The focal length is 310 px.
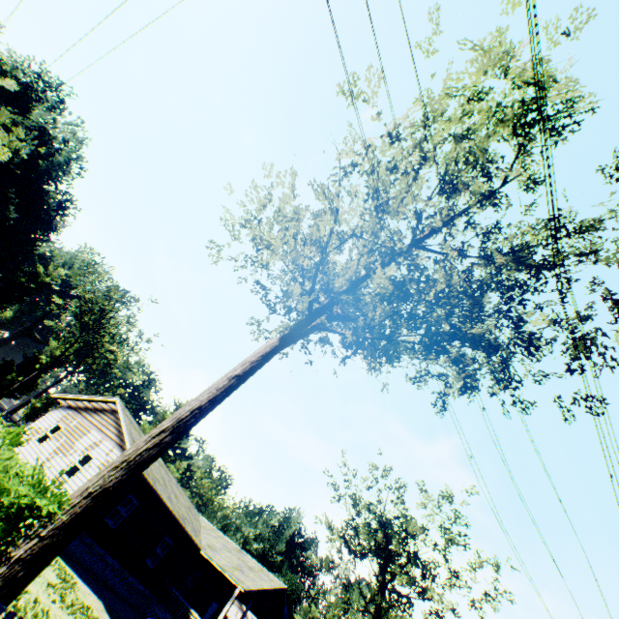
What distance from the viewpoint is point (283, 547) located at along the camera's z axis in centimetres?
6231

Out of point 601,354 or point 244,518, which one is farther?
point 244,518

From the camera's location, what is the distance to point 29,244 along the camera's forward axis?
49.5 meters

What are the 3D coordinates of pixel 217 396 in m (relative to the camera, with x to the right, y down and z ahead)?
(-2.44, 2.29, 8.19)

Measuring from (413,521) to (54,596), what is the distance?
27.6 m

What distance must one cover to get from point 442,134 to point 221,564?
88.5 ft

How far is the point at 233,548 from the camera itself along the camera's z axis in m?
25.2

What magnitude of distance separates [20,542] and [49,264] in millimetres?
93302

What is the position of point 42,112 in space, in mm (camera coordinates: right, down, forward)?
(-48469, -35672, 56094)

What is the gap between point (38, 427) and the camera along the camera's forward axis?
21703 millimetres

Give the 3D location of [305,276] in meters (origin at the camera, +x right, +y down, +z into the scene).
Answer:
(-0.15, -1.18, 10.93)

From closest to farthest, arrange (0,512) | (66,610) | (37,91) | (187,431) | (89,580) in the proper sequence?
(0,512) → (187,431) → (66,610) → (89,580) → (37,91)

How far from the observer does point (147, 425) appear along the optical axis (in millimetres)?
60969

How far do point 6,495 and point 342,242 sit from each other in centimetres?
863

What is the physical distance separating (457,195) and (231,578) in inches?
1008

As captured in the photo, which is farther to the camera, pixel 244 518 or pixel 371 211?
pixel 244 518

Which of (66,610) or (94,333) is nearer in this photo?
(66,610)

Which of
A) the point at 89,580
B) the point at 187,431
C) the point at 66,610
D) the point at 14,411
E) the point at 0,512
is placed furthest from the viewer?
the point at 14,411

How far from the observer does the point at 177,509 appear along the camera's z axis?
20766 mm

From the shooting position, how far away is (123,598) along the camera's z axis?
19.7 m

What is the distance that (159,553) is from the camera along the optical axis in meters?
22.5

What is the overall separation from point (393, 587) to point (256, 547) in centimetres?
3572

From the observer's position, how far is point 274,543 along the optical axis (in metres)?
61.2
